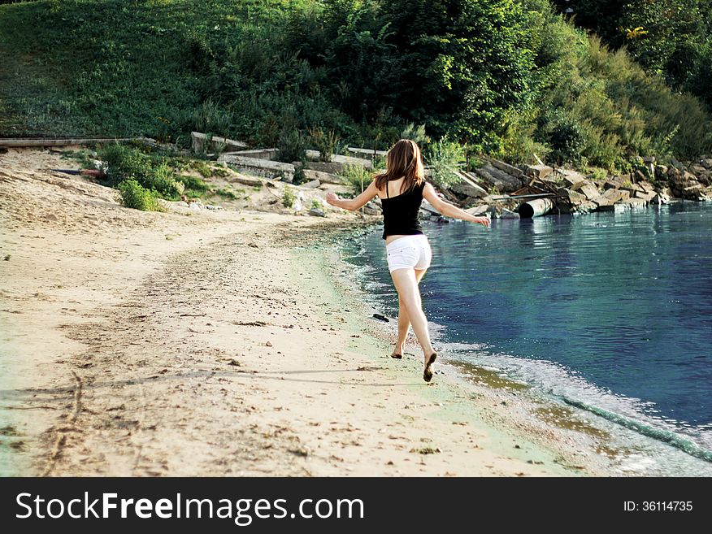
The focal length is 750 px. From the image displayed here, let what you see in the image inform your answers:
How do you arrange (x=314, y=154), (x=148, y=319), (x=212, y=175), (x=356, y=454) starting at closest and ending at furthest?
(x=356, y=454), (x=148, y=319), (x=212, y=175), (x=314, y=154)

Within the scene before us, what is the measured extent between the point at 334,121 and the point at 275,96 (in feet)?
11.4

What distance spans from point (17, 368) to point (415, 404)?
3.10 meters

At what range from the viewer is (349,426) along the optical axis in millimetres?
4957

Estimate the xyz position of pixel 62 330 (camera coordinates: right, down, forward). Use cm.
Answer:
(-286, 62, 727)

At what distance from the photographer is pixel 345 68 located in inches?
1415

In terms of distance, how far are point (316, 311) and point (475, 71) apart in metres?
27.5

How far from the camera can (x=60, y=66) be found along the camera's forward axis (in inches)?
1521

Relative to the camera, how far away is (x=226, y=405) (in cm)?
506

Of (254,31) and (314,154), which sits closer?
(314,154)

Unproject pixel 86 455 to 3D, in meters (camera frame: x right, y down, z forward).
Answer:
(-1.46, 1.02, 4.05)

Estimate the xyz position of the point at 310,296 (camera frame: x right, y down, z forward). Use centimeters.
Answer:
(-65, 42, 1065)

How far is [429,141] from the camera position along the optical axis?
32.3m

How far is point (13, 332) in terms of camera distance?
6.95 m

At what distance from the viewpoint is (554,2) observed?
194ft

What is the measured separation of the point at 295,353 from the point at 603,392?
2826mm

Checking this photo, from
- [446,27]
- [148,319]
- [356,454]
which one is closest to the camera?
[356,454]

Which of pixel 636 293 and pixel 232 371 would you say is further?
pixel 636 293

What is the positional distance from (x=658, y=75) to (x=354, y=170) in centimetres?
3658

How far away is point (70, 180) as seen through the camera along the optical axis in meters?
19.5

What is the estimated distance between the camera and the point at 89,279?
10469 millimetres

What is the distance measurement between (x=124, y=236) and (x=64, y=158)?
32.8 feet

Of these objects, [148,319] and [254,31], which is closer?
[148,319]
